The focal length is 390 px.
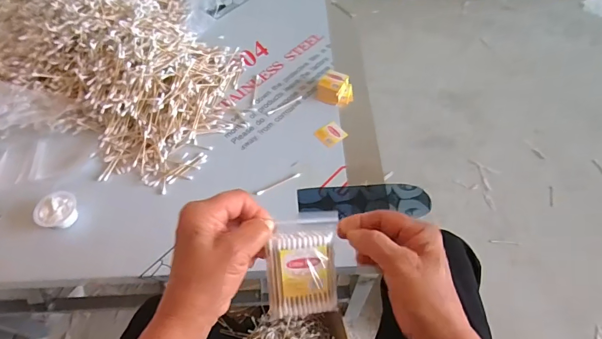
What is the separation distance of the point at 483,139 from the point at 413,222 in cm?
106.8

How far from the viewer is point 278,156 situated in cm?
61.6

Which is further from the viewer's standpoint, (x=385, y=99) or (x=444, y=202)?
(x=385, y=99)

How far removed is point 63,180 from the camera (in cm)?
59.3

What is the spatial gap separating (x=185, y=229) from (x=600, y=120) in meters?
1.29

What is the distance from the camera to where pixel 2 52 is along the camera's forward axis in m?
0.73

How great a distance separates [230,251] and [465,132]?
1091 millimetres

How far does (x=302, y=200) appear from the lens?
0.57 meters

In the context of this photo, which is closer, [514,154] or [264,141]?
[264,141]

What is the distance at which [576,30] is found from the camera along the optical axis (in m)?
1.48

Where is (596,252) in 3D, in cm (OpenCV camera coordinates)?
(77.0, 21.7, 100.5)

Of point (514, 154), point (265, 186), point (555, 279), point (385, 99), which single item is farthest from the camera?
point (385, 99)

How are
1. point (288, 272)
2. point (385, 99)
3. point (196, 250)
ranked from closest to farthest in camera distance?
point (196, 250), point (288, 272), point (385, 99)

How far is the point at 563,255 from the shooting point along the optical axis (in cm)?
101.1

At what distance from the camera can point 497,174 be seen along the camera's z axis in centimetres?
117.2

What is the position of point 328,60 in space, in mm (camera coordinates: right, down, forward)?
(51, -207, 729)

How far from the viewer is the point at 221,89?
68.1 cm

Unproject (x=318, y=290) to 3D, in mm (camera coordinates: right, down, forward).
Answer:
(16, 105, 336)

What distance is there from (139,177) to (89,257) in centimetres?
13.3

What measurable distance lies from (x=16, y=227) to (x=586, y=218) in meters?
1.27

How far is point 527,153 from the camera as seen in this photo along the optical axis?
1.18 metres

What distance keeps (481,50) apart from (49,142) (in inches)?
54.37

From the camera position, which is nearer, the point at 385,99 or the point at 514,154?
the point at 514,154
